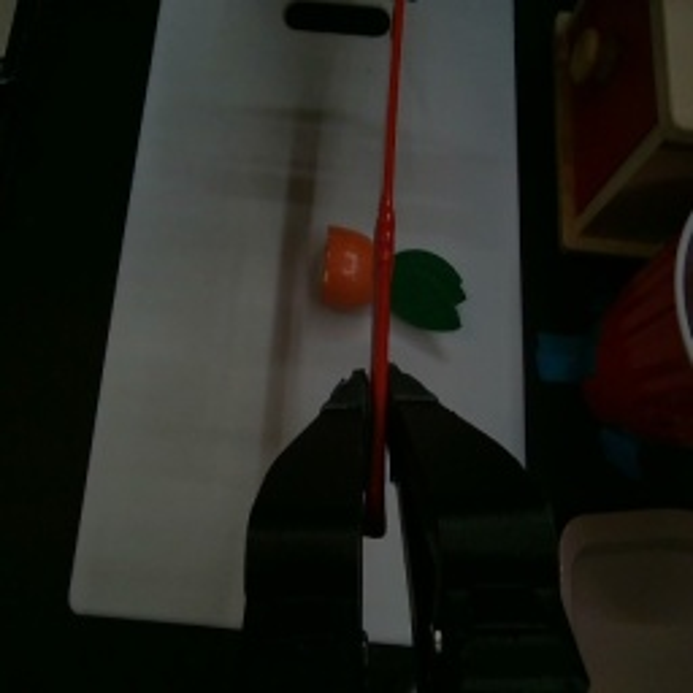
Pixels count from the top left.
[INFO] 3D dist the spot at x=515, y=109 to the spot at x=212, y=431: 29 cm
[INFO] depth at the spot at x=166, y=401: 28 cm
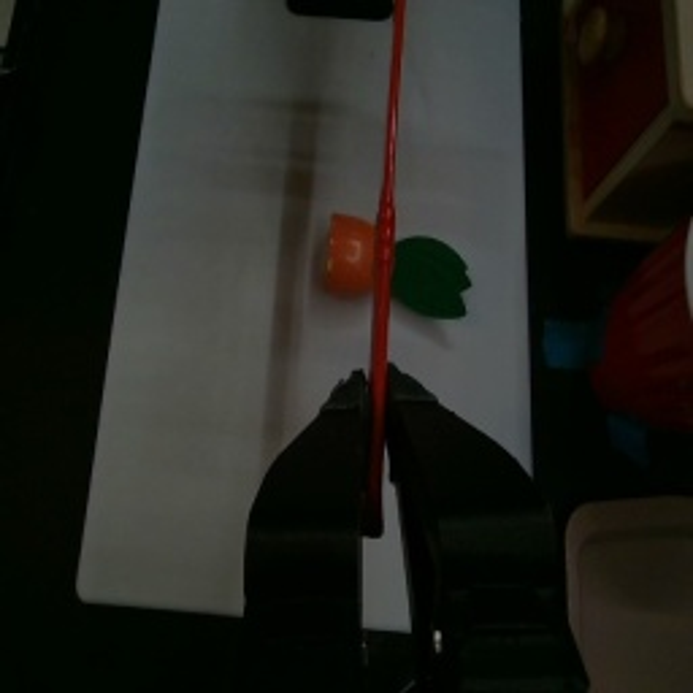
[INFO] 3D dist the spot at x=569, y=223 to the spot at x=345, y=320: 16 cm
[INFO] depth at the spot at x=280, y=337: 28 cm
